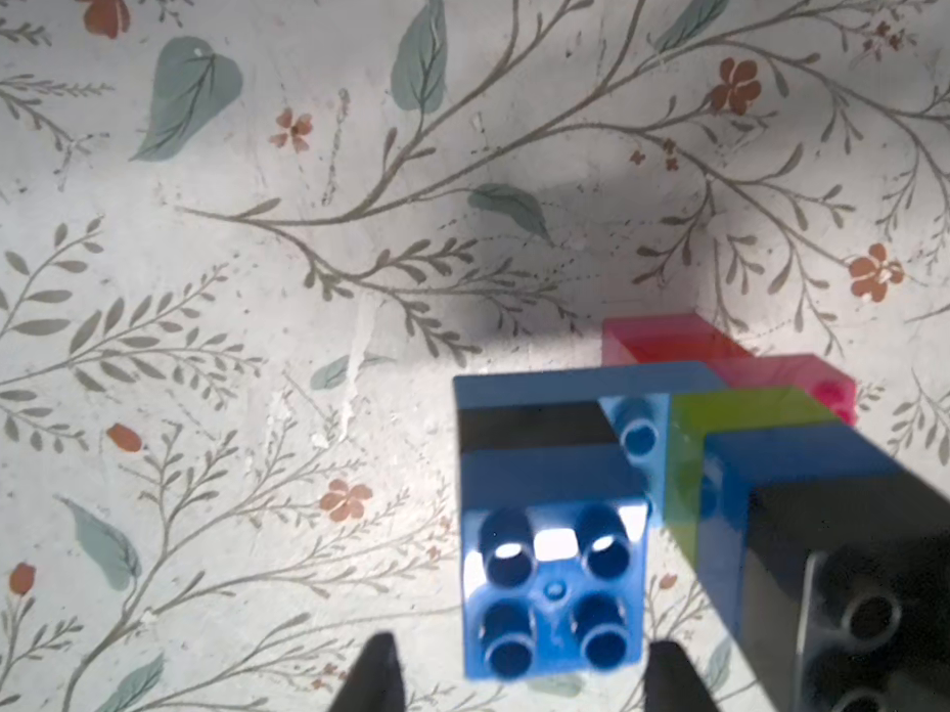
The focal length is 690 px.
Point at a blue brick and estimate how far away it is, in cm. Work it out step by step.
Location: (553, 505)
Opposite edges: (462, 565), (645, 560)
Apparent span = √((645 − 462)² + (565 − 560)²) = 183 px
True span ≈ 3.0 cm
Distance from the camera = focal length × true span / apparent span = 690 × 3.0 / 183 = 11.3 cm
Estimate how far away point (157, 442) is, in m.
0.193
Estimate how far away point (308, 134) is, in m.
0.183
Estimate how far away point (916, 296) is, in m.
0.230
